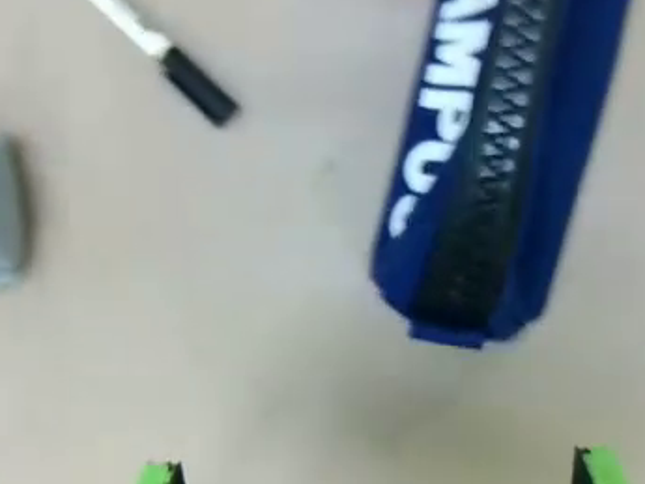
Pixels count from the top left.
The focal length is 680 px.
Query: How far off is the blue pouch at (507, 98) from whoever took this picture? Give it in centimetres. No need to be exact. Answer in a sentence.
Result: The camera is 22 cm from the blue pouch at (507, 98).
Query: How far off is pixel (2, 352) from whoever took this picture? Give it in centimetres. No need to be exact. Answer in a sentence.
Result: The camera is 36 cm from pixel (2, 352).
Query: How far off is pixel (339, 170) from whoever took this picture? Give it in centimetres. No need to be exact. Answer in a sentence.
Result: The camera is 33 cm from pixel (339, 170).
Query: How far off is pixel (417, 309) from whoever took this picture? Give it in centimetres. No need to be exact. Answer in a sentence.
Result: The camera is 25 cm from pixel (417, 309).
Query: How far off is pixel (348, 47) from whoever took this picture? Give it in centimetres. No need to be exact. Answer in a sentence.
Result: The camera is 32 cm from pixel (348, 47).
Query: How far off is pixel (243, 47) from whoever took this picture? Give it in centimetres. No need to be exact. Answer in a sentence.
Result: The camera is 33 cm from pixel (243, 47).
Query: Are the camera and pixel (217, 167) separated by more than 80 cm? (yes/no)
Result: No
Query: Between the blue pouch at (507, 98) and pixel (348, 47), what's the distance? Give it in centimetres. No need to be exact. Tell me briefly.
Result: Around 12 cm, point to point.
